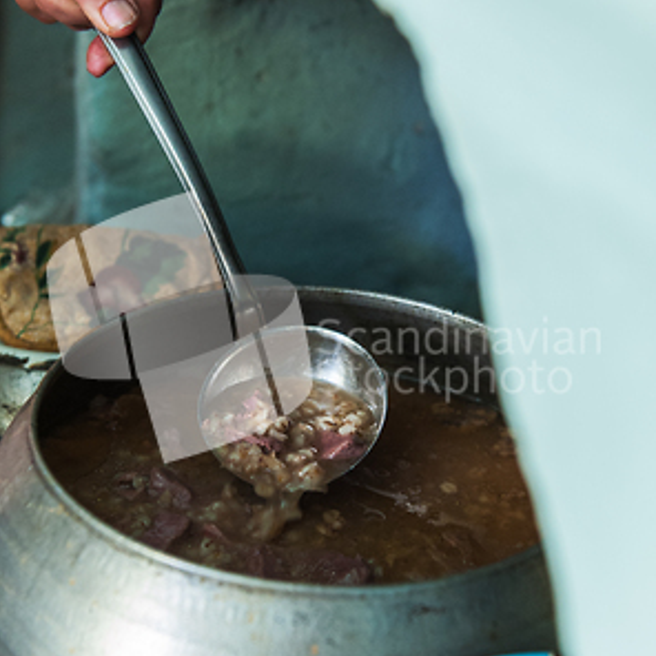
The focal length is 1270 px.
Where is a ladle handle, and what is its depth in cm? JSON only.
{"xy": [187, 173], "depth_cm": 72.0}
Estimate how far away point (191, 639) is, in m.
0.536
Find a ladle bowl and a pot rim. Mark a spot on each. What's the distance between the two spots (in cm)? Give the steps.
Ladle bowl: at (298, 377), depth ≈ 77.9 cm
Pot rim: at (251, 579), depth ≈ 53.1 cm
Difference in the image plane ≈ 7.7 cm
Depth difference = 77.9 - 53.1 = 24.8 cm
Straight-line distance = sqrt(difference in the image plane^2 + depth difference^2) = sqrt(7.7^2 + 24.8^2) = 26.0 cm
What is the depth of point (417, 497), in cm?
70.7
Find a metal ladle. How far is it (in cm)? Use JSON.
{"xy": [238, 287], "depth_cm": 75.8}
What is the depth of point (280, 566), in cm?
62.5
